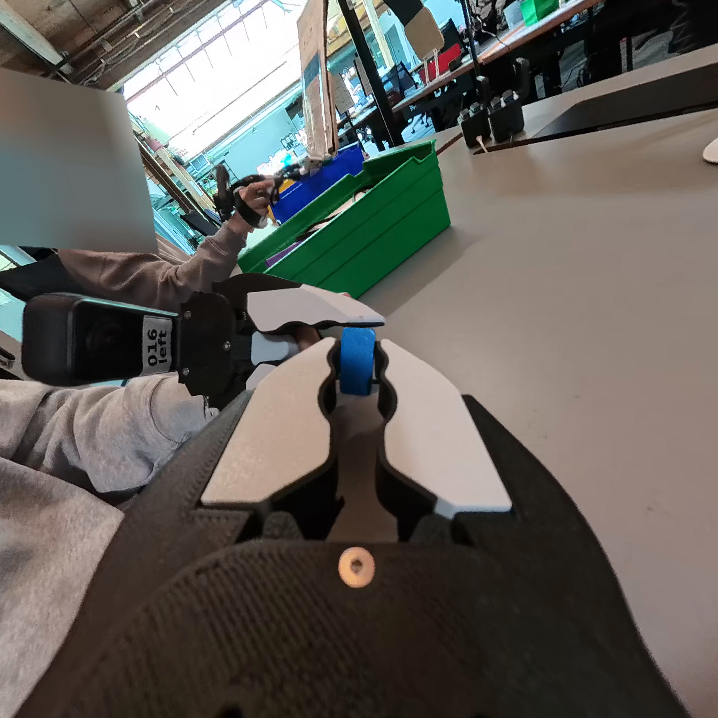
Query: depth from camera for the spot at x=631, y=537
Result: 124 millimetres
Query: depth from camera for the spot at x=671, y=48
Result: 1158 millimetres
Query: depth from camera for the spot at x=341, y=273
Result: 376 millimetres
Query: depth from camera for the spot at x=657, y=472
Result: 134 millimetres
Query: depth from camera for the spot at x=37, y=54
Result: 3532 millimetres
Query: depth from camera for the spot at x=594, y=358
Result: 184 millimetres
